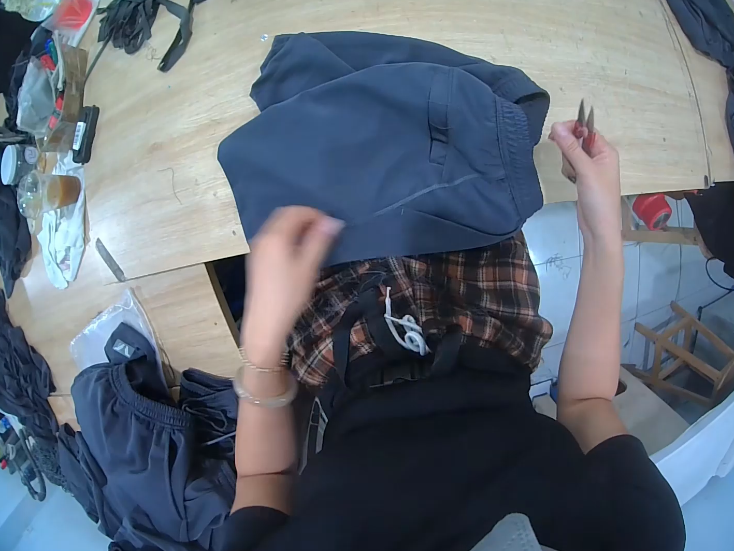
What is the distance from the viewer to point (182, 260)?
423 mm

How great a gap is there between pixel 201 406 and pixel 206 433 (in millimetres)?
51

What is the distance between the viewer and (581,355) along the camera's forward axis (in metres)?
0.303

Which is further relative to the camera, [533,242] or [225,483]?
[533,242]

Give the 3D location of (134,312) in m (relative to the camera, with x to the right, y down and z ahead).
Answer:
(-0.441, 0.075, 0.481)

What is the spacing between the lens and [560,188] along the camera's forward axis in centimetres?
37.1

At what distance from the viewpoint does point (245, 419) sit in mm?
312

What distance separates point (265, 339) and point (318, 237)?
0.365 ft

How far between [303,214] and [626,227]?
1.217 m

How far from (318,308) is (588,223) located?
1.150ft

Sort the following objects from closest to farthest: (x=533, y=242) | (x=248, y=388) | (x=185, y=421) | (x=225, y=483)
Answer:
(x=248, y=388), (x=225, y=483), (x=185, y=421), (x=533, y=242)

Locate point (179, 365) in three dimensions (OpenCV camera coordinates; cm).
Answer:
(-36.6, 17.6, 52.5)

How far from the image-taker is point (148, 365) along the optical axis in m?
0.497

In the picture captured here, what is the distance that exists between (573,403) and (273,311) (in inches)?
14.28

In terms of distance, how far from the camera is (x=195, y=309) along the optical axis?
483mm

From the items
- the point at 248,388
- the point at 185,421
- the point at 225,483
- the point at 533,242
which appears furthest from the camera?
the point at 533,242

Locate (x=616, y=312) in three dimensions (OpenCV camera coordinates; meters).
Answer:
(0.277, 0.045, 0.273)

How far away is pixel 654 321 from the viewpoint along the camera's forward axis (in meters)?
1.167

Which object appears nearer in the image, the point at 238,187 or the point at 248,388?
the point at 248,388

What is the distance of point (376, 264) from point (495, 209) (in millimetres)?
171

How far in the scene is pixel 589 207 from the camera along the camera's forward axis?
25.0 centimetres

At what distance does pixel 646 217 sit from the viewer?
52.2 cm

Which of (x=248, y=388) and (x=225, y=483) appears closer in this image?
(x=248, y=388)
